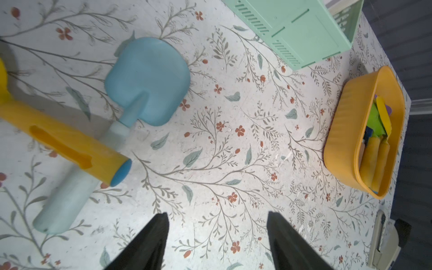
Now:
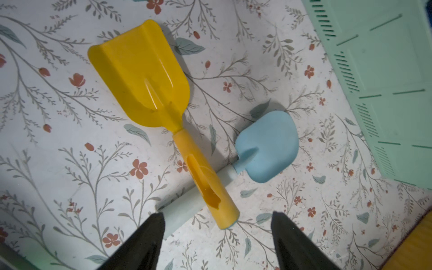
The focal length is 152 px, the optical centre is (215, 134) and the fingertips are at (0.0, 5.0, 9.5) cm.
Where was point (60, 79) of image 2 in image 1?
out of view
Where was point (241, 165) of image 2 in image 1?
[129, 116]
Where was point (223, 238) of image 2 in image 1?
[155, 198]
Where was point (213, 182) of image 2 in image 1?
[74, 142]
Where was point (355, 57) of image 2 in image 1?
out of view
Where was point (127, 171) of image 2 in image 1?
out of view
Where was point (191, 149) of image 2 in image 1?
[32, 119]
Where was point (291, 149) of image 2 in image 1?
[183, 76]
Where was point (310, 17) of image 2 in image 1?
out of view
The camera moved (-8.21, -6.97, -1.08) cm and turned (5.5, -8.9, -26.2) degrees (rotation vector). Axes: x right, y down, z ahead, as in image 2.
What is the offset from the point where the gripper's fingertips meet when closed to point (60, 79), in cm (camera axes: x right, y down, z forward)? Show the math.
Same point in image 1: out of view, so can't triangulate
Depth ≈ 13.8 cm
Right of the camera ≈ -14.2 cm
Down from the camera ≈ -4.8 cm
Offset = (right, down, depth) - fingertips = (-14.2, -4.8, 13.8) - (0.0, 5.0, 9.5) = (-14.2, -9.8, 4.3) cm
Between the fingers? no
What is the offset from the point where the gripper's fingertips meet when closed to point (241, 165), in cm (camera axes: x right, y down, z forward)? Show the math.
Same point in image 1: (129, 116)
Lens distortion: small
Without the rotation = (129, 116) rotated by (-5.5, 8.9, 26.2) degrees = (170, 103)
Shift in x = 170 - 241 = -71 px
Pixels from centre = 170 - 215 = -45 px
Depth = (focal length * move right - pixels from centre * move ahead) / shift = (152 * (-8.21) - (-45) * (-1.08)) / (-71) = (-1247.92 - 48.6) / (-71) = -1296.52 / (-71) = 18.3 cm
Right of the camera ≈ 3.2 cm
Down from the camera ≈ 3.5 cm
Offset = (right, down, depth) - fingertips = (3.2, 3.5, 18.3) - (0.0, 5.0, 9.5) = (3.2, -1.5, 8.8) cm
Between the fingers? no
